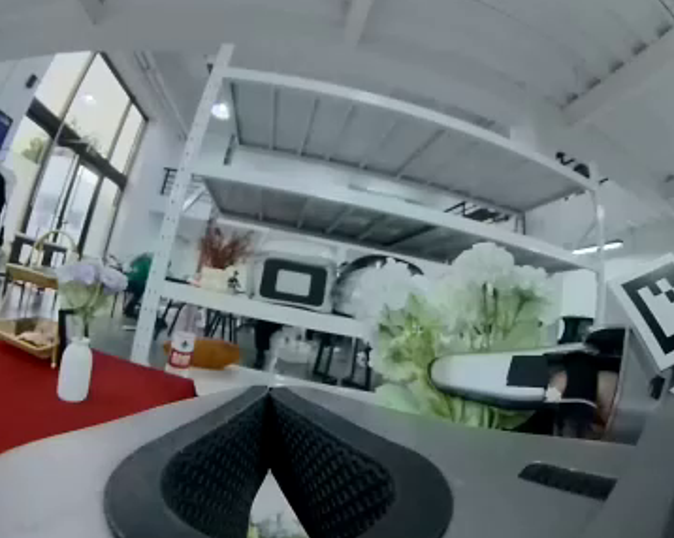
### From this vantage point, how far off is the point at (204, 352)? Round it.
~1.14 m.

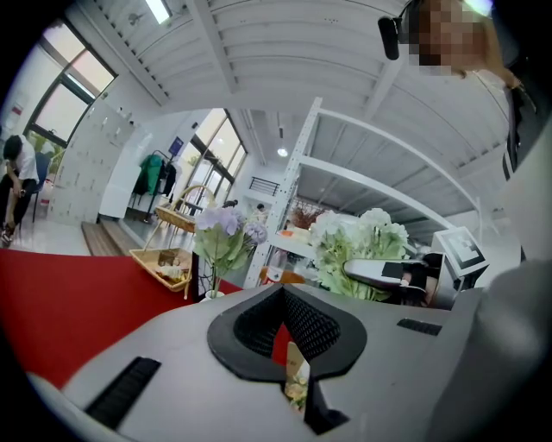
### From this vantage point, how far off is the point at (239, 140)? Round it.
~5.18 m.

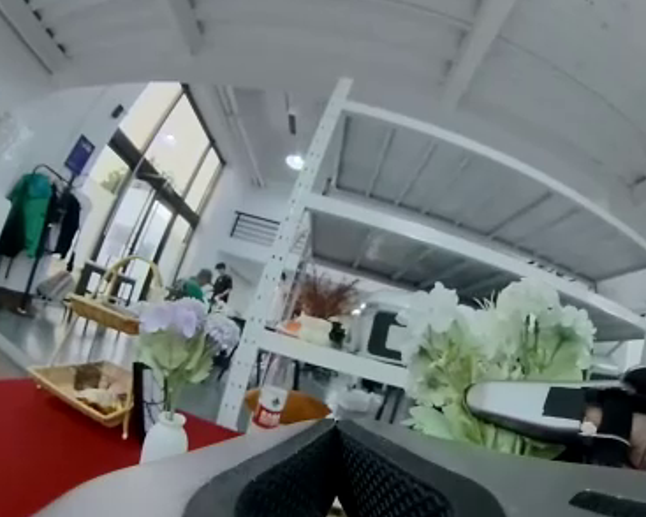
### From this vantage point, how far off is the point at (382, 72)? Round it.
~1.64 m.

